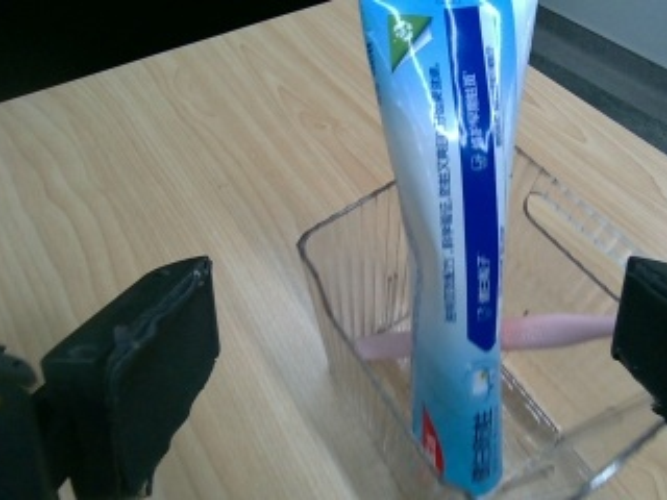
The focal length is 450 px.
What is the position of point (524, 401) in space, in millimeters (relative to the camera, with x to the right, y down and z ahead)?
(98, 77, 223)

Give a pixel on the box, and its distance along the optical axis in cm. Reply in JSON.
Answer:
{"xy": [351, 271], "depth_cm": 18.9}

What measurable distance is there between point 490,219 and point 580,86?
1.486 metres

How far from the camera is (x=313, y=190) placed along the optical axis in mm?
315

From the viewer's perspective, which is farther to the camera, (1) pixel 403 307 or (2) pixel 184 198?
(2) pixel 184 198

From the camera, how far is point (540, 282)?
194 mm

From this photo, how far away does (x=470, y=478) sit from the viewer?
6.23 inches

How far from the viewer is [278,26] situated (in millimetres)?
441

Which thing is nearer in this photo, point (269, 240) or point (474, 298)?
point (474, 298)

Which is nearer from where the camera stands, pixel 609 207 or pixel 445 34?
pixel 445 34

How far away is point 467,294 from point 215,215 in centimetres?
20.5

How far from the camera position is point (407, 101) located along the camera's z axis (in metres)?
0.136

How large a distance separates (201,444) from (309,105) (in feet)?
0.856

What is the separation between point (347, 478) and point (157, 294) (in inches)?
6.65

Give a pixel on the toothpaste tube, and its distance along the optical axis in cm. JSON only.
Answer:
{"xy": [455, 228], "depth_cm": 13.8}

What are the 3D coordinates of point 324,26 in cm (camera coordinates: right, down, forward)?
(-0.8, -21.7, 43.9)

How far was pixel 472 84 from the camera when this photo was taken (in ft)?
0.431

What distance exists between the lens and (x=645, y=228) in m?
0.284

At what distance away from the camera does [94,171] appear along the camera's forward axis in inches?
13.14
